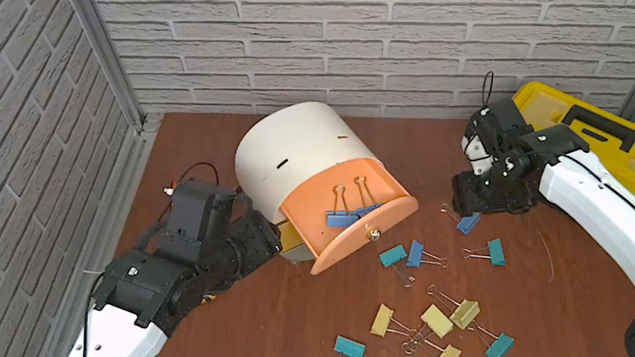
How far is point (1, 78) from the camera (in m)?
0.786
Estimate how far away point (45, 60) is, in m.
0.908
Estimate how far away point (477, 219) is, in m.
1.045
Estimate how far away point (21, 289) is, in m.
0.847
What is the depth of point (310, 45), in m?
1.111
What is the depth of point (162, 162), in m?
1.157
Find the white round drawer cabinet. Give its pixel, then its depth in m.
(293, 142), 0.903 m
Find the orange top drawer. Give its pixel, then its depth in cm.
(307, 211), 84.3 cm
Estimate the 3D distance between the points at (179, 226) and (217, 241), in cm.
4.7
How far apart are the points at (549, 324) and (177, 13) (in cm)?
94.1
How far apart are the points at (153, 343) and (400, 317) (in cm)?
53.2
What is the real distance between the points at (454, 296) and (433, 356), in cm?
12.1
